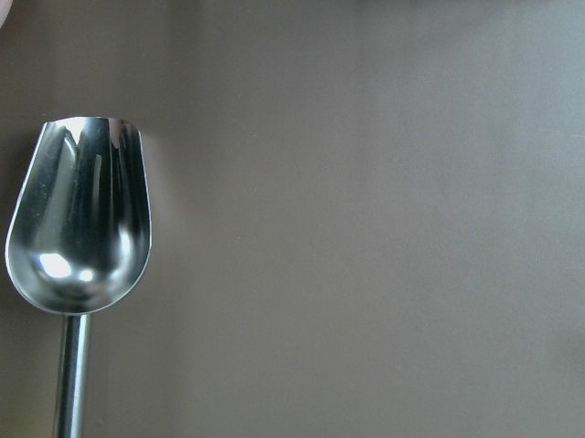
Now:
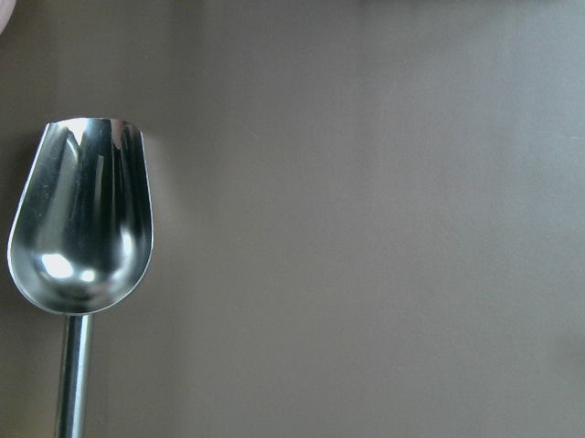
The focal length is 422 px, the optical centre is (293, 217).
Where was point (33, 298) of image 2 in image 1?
[31, 298]
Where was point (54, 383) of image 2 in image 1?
[53, 383]
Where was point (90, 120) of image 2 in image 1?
[87, 119]
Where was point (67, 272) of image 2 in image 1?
[65, 271]
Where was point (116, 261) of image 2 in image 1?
[114, 260]
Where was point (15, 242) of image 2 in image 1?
[13, 241]
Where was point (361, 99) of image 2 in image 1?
[360, 98]
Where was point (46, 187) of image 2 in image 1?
[43, 186]
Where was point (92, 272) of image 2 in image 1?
[90, 271]
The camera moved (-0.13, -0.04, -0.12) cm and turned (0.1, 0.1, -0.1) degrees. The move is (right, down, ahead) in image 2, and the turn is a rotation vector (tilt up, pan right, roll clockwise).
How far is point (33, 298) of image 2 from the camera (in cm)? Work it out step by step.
Same point in image 1: (31, 298)
Lens distortion: small
Without the rotation = (31, 298) rotated by (-0.1, -0.1, 0.1) degrees = (30, 298)
Disparity in x = 30 - 33 = -3 px, too small to triangulate
Depth: about 28.5 cm
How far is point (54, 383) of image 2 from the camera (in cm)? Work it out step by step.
Same point in image 1: (53, 383)
Lens distortion: small
Without the rotation = (53, 383) rotated by (-0.1, -0.1, 0.1) degrees = (52, 384)
Disparity in x = 52 - 54 = -2 px, too small to triangulate
Depth: about 33.0 cm
